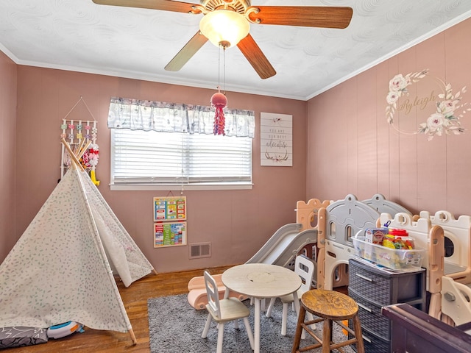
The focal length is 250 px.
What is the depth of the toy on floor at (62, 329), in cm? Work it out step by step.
Opposite edges: (46, 334), (83, 325)
Physical size ≈ 30.2 cm
Apparent size = sqrt((83 - 46)^2 + (334 - 325)^2) = 38 px
Depth = focal length * physical size / apparent size = 250 * 30.2 / 38 = 198.7 cm
